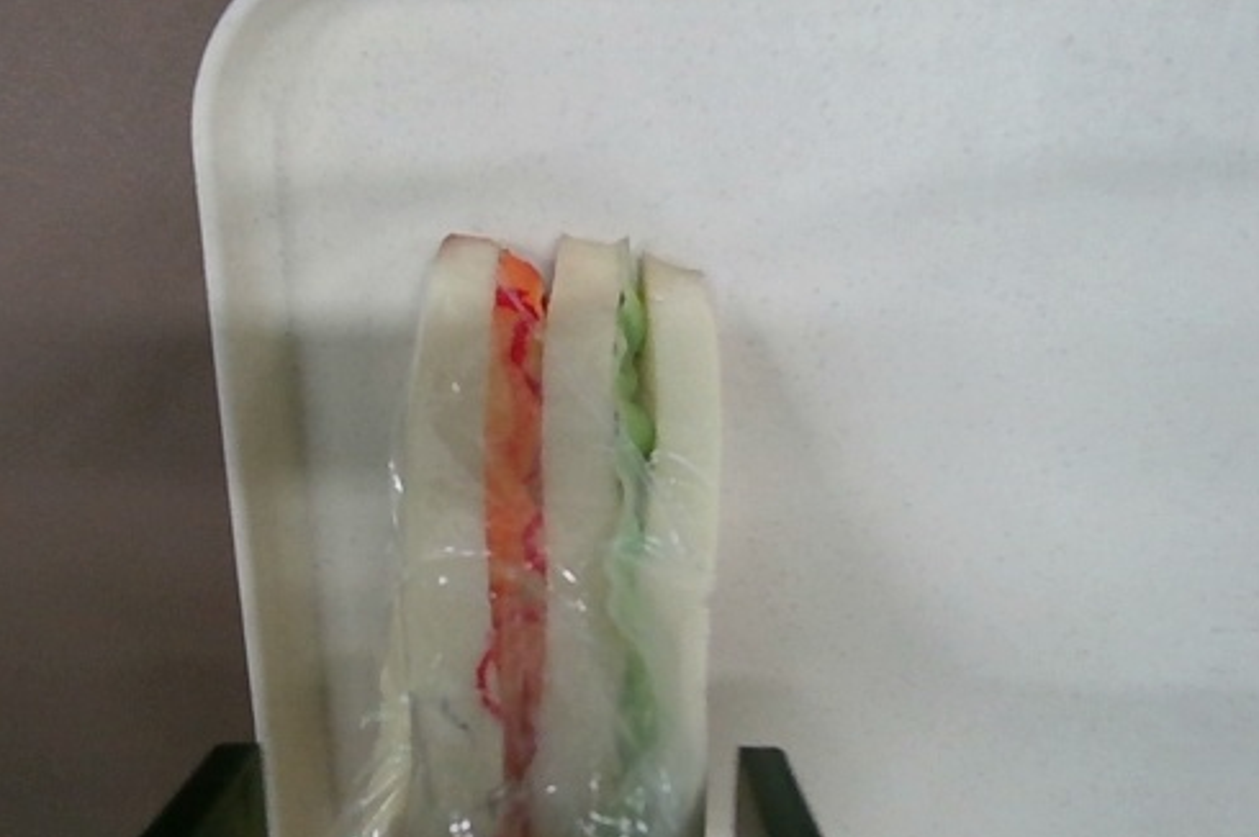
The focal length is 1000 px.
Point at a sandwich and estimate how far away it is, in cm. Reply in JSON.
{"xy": [553, 673], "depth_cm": 14.6}
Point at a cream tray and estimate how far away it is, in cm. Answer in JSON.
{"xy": [1036, 345], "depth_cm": 17.7}
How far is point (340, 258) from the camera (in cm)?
18.6
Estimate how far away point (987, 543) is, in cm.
18.7
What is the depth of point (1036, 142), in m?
0.17
